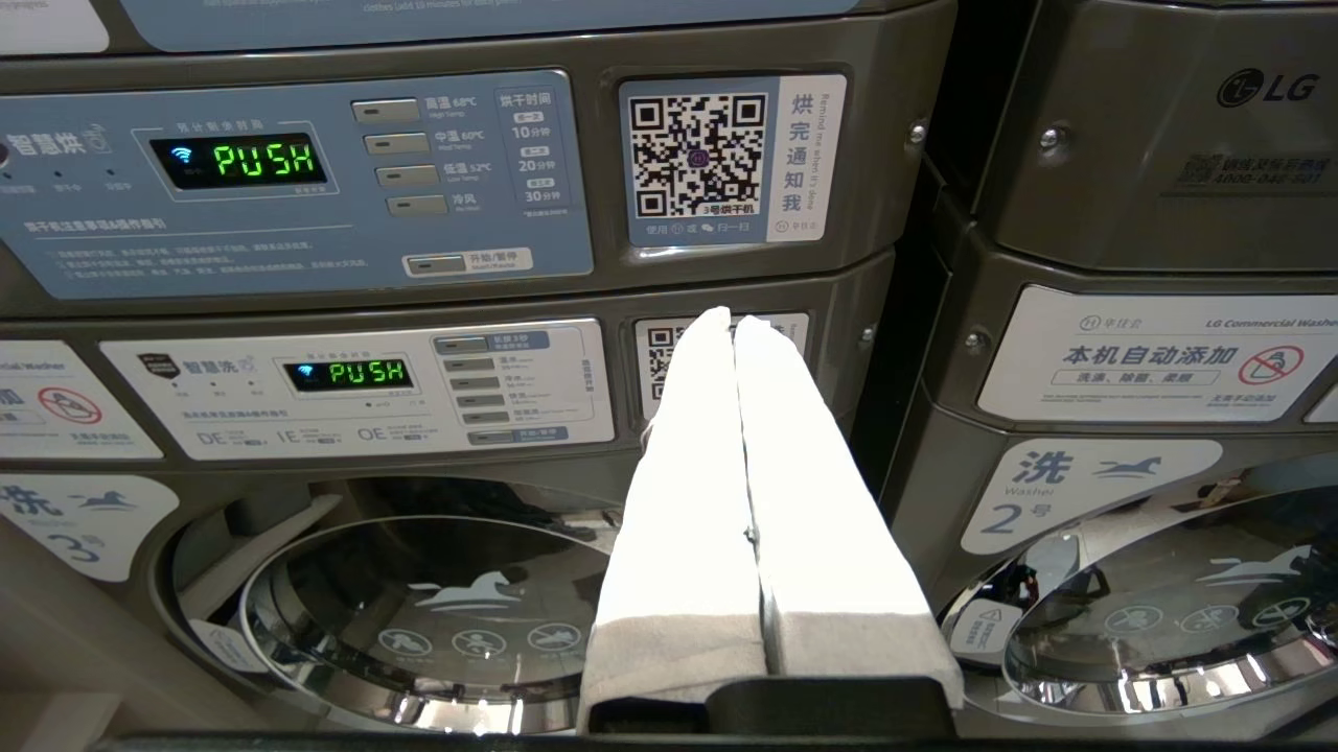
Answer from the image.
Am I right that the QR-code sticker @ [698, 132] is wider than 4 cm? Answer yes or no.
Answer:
Yes.
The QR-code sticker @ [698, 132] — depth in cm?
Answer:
30.8
